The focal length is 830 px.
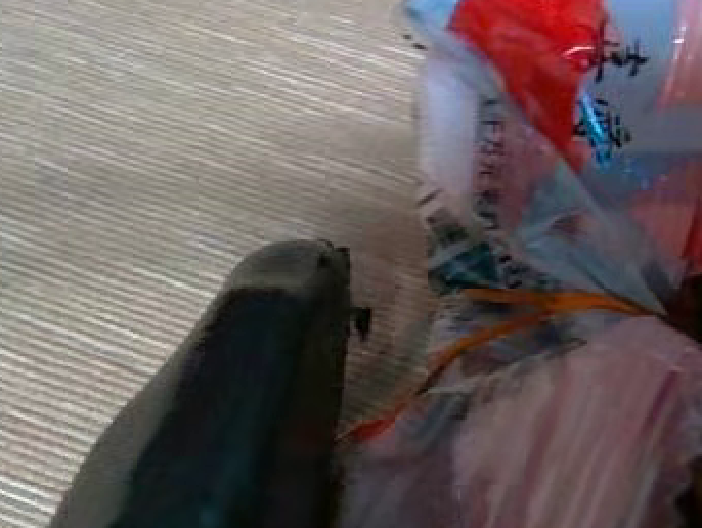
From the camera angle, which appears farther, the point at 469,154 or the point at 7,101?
the point at 7,101

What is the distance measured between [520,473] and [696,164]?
0.143 ft

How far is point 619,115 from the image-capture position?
90 millimetres

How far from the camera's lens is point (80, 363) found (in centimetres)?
12.2

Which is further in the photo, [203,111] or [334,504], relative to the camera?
[203,111]

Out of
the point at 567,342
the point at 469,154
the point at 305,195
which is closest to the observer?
the point at 567,342

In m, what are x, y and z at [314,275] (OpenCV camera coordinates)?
(-0.004, 0.001, 0.085)

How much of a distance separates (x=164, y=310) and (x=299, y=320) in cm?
5.5

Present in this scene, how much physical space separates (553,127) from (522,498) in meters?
0.044

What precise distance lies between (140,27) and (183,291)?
0.190ft

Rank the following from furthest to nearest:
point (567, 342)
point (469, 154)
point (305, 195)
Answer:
point (305, 195) > point (469, 154) > point (567, 342)

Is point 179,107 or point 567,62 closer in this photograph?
point 567,62

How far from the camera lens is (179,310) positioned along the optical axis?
0.126 m

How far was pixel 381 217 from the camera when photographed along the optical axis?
0.132 meters

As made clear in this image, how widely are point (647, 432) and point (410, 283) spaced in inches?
2.46

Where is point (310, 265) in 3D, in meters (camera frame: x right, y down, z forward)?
(-0.004, 0.000, 0.088)

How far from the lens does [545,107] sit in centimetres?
9.3

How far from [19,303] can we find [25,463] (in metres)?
0.024

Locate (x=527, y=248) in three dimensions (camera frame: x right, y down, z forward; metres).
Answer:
(0.021, -0.002, 0.096)

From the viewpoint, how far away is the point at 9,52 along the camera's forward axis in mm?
154

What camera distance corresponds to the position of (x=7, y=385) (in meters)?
0.121

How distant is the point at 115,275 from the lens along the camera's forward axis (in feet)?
0.425

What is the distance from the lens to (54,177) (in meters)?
0.139
